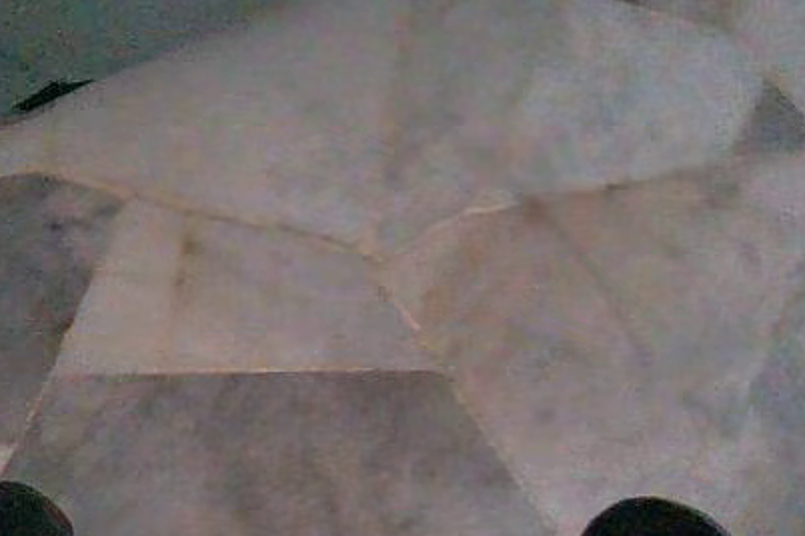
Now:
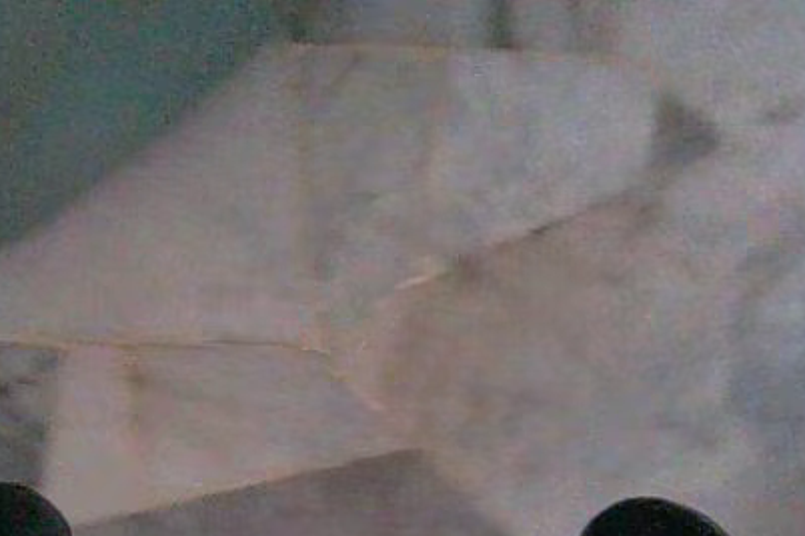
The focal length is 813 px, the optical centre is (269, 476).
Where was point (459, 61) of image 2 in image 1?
[576, 4]
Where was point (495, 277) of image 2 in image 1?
[558, 223]
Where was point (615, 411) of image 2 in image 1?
[642, 380]
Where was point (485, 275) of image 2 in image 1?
[549, 219]
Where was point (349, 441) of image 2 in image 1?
[378, 350]
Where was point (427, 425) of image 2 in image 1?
[457, 352]
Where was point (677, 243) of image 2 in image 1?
[743, 229]
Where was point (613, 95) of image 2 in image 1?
[719, 69]
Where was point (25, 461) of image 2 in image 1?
[61, 299]
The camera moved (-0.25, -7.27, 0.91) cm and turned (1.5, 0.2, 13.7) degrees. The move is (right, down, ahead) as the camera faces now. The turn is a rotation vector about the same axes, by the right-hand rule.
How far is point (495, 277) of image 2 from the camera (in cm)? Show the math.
In image 1: (558, 223)
Lens distortion: small
Without the rotation = (558, 223) rotated by (-1.5, -0.2, -13.7) degrees = (487, 186)
Parallax in y = 186 - 277 = -91 px
Pixels from centre = 186 - 476 = -290 px
Depth = (focal length · move down - pixels from centre · move ahead) / parallax = (813 · (-7.27) - (-290) · 0.91) / (-91) = (-5910.51 - (-263.9)) / (-91) = -5646.61 / (-91) = 62.1 cm
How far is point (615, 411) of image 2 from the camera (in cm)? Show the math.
In image 1: (642, 380)
Lens distortion: small
Without the rotation = (642, 380) rotated by (-1.5, -0.2, -13.7) degrees = (606, 317)
Parallax in y = 317 - 411 = -94 px
Pixels from centre = 317 - 476 = -159 px
Depth = (focal length · move down - pixels from centre · move ahead) / parallax = (813 · (-7.27) - (-159) · 0.91) / (-94) = (-5910.51 - (-144.69)) / (-94) = -5765.82 / (-94) = 61.3 cm
